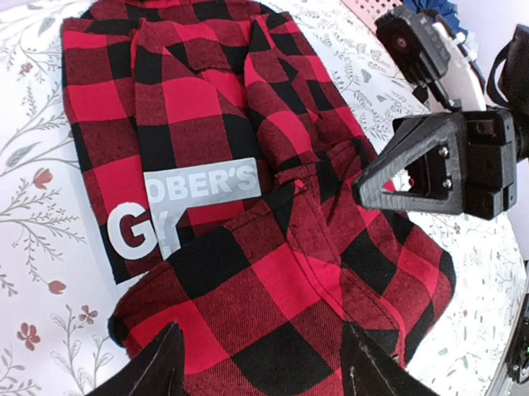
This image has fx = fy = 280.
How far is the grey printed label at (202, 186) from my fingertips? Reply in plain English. The distance separating the grey printed label at (202, 186) from the fingertips is 11 cm.
